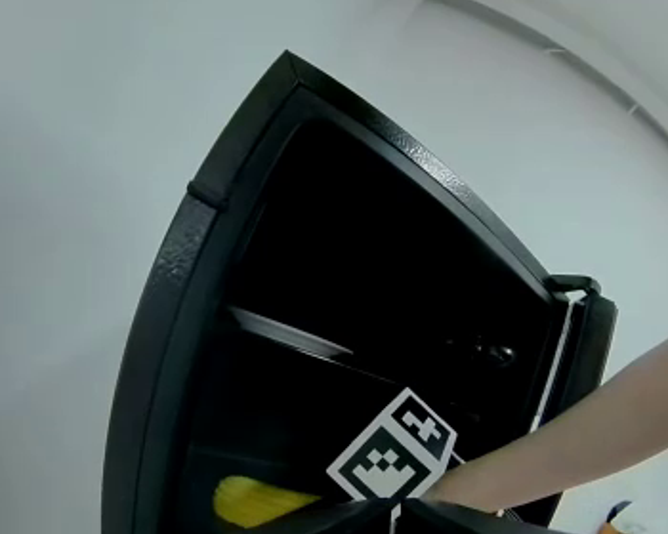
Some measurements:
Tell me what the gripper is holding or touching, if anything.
Unclear; no firm grasp visible
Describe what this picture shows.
A wrist or hand-held camera looks into an open black fridge-like cabinet against a pale wall, with a bare arm reaching in from the right.
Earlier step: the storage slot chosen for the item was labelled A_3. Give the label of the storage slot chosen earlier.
A_3
From where this photo was taken, how far away is the surface at (147, 294), in mm? Number only.
138
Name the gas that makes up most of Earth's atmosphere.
Nitrogen
Camera-to-corn seen at (258, 500) range, in mm? Number only.
239
Find the depth of the fridge seen at (199, 287). Answer in mm. Number only.
148
At what distance from the camera does the surface at (191, 500) appear, in mm? Number only.
355
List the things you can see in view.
An open black fridge-like cabinet, a yellow corn-like object, a black-and-white patterned marker, a bare arm and a pale wall.
